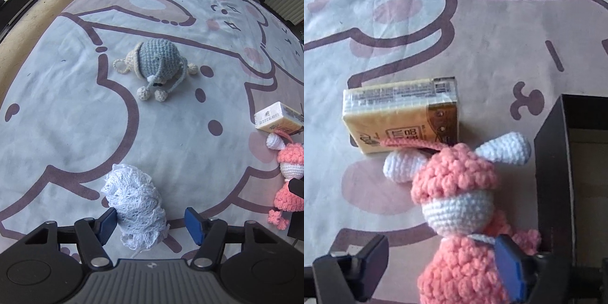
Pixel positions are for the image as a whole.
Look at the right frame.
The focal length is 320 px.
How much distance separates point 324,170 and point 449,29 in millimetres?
170

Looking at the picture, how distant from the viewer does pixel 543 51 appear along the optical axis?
27.6 cm

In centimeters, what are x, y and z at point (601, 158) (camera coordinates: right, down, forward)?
(11.6, 0.5, 23.6)

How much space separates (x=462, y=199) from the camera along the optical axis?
7.08 inches

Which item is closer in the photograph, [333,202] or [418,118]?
[418,118]

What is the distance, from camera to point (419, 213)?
0.223m

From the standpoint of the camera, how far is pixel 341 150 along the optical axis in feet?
0.787

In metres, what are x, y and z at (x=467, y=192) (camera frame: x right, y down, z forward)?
(0.007, 0.023, 0.181)

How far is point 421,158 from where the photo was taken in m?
0.219

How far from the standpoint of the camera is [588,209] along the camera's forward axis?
0.222m

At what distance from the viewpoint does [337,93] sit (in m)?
0.259

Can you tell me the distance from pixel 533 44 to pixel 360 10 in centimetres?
17.8

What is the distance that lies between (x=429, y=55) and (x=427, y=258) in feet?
0.559

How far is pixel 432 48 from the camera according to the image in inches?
10.86

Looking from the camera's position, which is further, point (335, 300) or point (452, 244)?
point (452, 244)

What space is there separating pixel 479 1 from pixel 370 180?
0.209 m
